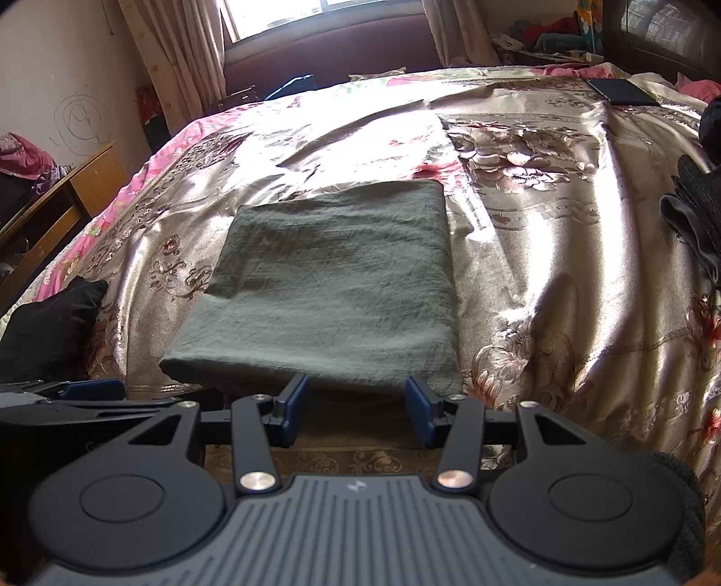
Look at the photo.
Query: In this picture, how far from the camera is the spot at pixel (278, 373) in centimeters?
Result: ~18.5 centimetres.
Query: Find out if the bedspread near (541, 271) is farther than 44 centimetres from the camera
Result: Nope.
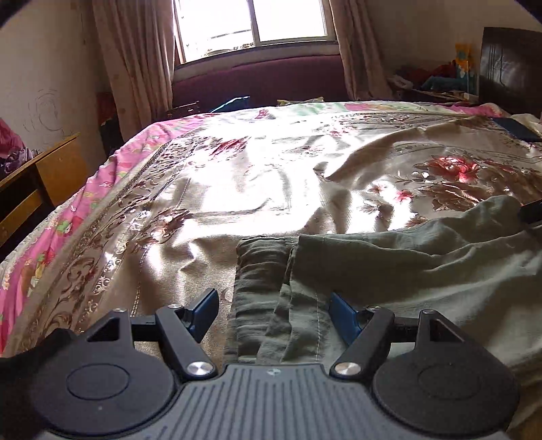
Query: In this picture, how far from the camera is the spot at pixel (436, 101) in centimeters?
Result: ~119.5 centimetres.
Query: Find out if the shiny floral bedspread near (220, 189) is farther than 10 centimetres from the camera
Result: Yep.
